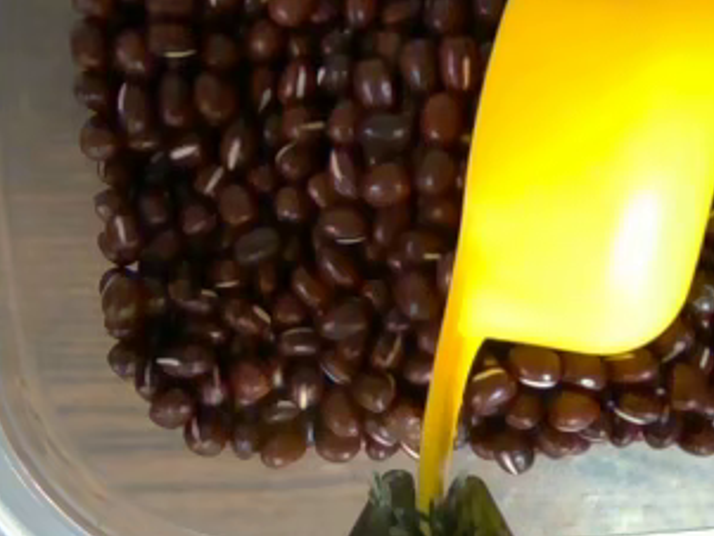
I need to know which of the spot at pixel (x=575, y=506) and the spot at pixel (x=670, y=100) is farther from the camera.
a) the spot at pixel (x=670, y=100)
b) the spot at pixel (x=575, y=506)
b)
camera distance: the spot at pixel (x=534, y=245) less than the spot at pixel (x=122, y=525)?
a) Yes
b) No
a)
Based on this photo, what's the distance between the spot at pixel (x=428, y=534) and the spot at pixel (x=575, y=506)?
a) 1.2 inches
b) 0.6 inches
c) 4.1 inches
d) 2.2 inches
c)
